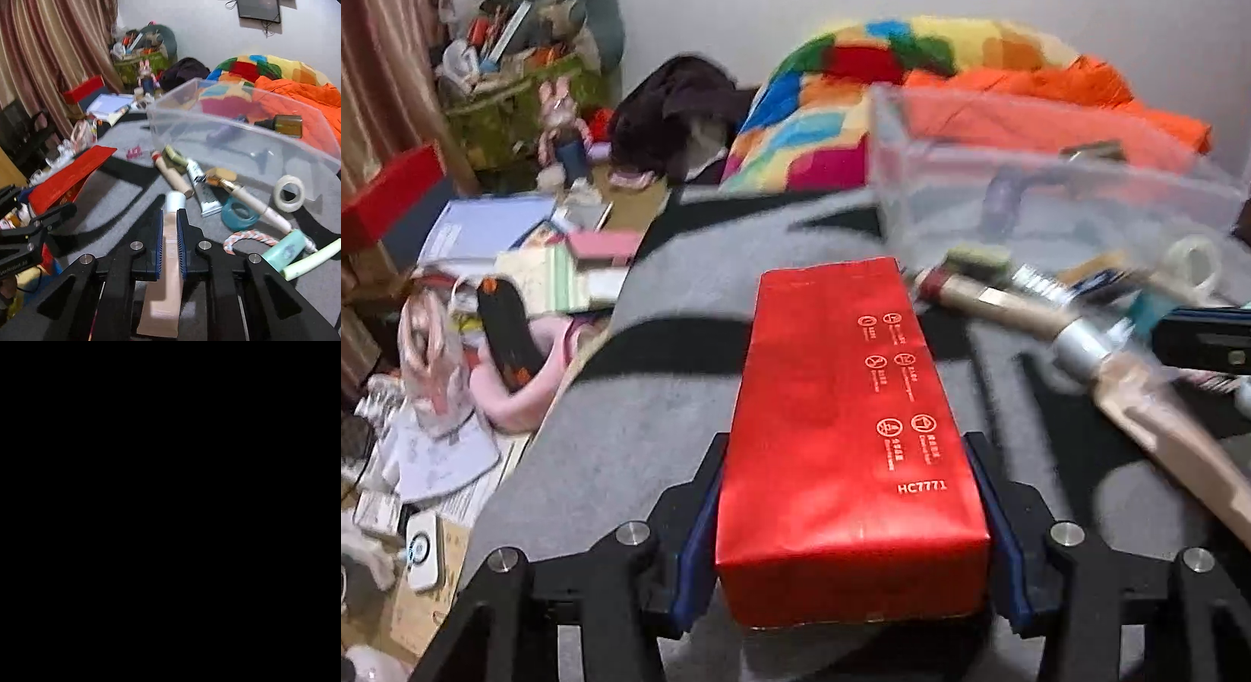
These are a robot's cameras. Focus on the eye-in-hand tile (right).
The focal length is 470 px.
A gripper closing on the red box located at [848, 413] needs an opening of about 54mm.
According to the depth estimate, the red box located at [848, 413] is 112mm from the camera.
